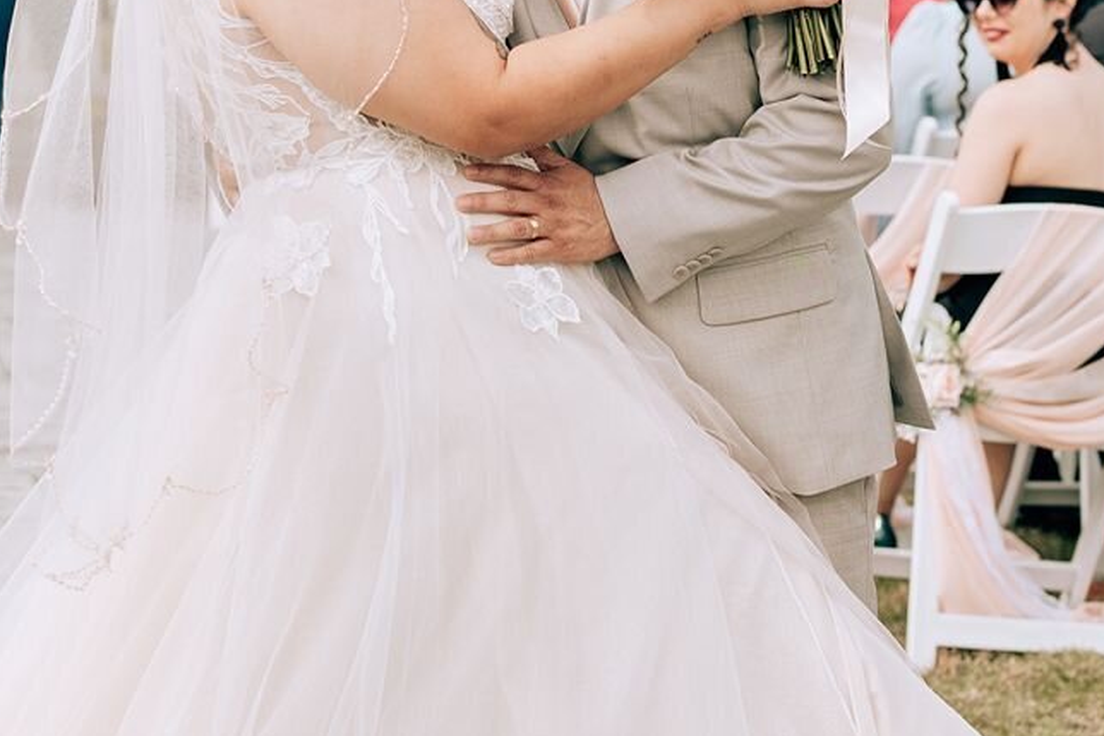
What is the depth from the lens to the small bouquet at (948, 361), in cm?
696.1
